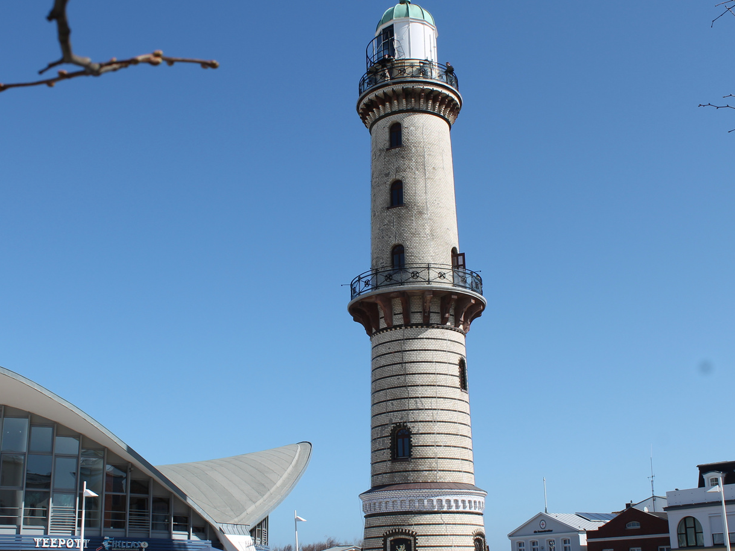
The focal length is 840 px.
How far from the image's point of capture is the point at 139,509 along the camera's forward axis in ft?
123

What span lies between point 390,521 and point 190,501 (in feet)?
44.2

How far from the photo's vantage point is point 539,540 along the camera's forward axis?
224 ft

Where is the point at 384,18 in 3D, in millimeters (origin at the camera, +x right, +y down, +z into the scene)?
(707, -10484, 34703)

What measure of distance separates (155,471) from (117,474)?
1.68m

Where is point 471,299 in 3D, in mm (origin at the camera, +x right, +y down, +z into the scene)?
(3795, 890, 30812)

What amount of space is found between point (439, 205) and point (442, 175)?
1.37 metres

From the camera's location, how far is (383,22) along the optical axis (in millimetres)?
34603

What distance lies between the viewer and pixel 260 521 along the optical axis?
48324 millimetres

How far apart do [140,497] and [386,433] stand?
14608 millimetres

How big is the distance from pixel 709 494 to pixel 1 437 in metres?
36.2

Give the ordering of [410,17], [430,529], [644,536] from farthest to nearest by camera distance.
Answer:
1. [644,536]
2. [410,17]
3. [430,529]

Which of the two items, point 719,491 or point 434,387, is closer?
point 434,387

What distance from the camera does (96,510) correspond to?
120 feet

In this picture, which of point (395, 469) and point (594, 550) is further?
point (594, 550)

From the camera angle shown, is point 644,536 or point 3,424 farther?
point 644,536

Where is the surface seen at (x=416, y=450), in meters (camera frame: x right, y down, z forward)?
(1.67, 5.99, 28.76)

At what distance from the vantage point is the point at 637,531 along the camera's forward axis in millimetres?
53528

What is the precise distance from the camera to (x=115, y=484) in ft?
122

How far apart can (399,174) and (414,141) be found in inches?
58.6

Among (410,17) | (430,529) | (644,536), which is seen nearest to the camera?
(430,529)

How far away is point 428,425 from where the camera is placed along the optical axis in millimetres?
28918

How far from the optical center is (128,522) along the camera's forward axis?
3702 centimetres
